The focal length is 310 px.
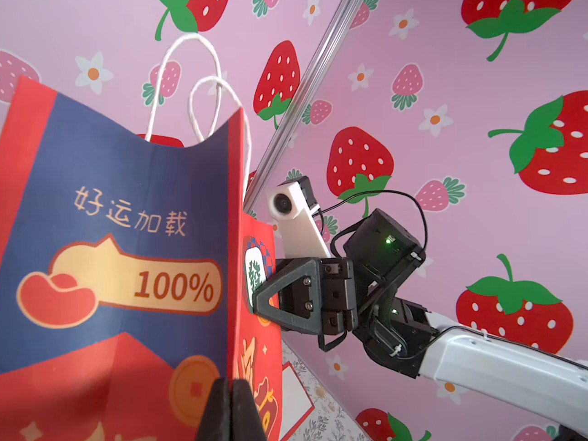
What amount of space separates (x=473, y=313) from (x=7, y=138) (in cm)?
78.0

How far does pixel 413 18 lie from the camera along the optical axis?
737mm

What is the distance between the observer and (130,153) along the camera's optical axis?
14.3 centimetres

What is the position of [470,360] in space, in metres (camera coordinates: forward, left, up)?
(0.349, -0.173, -0.132)

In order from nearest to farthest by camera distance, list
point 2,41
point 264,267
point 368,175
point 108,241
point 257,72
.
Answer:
point 108,241 < point 264,267 < point 2,41 < point 257,72 < point 368,175

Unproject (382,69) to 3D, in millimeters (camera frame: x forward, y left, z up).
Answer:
(774, -201, 339)

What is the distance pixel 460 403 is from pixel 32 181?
32.64 inches

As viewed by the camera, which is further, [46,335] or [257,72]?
[257,72]

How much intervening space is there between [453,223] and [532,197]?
0.420ft

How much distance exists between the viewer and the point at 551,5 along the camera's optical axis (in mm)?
627

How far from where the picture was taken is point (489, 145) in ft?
2.219

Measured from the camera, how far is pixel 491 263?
2.223 ft

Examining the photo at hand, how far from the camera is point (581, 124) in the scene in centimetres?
61.2

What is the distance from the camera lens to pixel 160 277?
0.427 feet

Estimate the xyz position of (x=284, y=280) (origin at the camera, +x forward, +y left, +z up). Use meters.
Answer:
(0.270, 0.011, -0.050)

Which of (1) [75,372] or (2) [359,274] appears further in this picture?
(2) [359,274]

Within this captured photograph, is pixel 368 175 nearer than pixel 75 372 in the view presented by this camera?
No

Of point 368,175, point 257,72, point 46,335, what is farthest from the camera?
point 368,175

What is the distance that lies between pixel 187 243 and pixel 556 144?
71.6 cm

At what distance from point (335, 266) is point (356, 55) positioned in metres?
0.672

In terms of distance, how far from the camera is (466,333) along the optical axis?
36.6 centimetres

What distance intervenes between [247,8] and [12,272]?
650 mm

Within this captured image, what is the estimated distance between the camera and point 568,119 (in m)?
0.620
